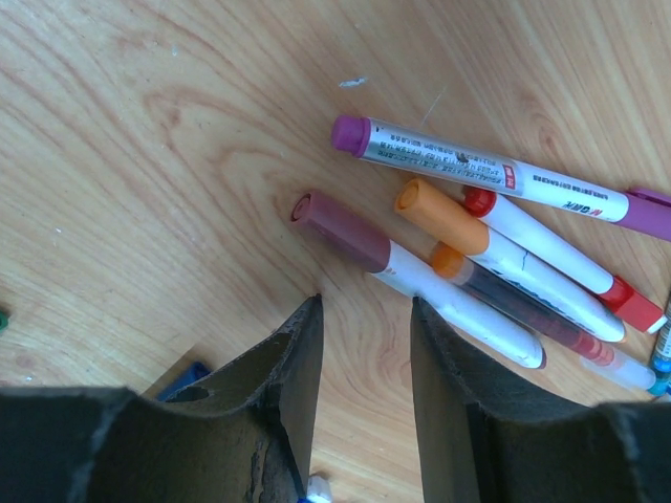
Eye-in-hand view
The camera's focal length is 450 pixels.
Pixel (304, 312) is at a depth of 5 in.
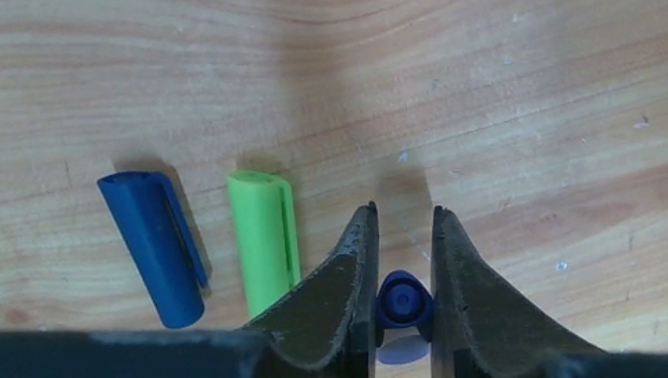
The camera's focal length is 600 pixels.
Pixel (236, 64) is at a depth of 6 in.
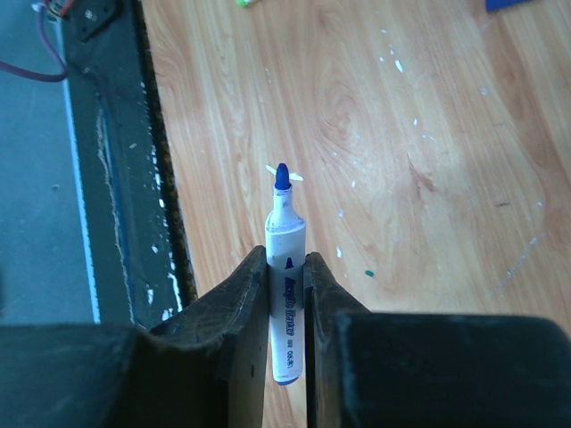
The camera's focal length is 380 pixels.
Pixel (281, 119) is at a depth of 11 in.
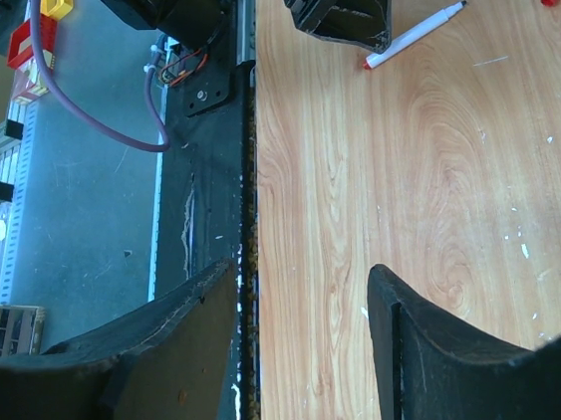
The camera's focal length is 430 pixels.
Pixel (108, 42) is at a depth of 25 in.
